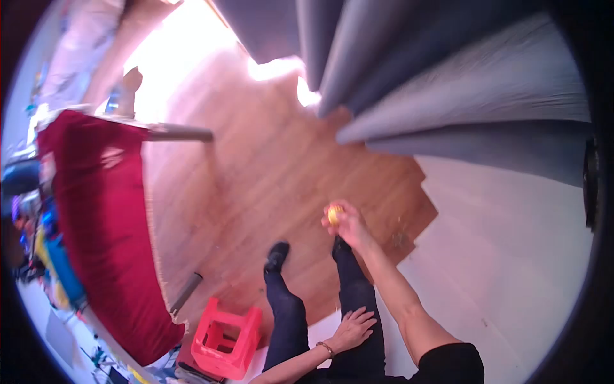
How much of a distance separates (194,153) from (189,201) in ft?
0.861

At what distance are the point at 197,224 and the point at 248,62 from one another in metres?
0.889

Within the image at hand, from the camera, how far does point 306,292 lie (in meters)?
1.011

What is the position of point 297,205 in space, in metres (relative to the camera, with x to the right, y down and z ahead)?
(-0.007, 0.108, 0.933)

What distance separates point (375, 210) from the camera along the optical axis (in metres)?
0.923

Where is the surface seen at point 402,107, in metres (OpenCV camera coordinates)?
(0.154, -0.113, 0.247)

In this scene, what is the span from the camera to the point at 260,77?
32.89 inches

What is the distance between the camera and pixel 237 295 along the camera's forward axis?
1064 millimetres

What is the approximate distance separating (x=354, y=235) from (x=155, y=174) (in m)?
1.060

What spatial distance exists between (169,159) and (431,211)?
1.414 m

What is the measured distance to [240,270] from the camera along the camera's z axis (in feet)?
3.429

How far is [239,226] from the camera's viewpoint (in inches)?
37.92

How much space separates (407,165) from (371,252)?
586mm

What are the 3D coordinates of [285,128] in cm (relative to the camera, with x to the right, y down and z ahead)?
(-6.0, -24.9, 86.8)

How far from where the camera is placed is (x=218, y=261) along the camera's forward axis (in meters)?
1.027

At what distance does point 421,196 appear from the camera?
84.3cm

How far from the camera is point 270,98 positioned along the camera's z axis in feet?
2.799
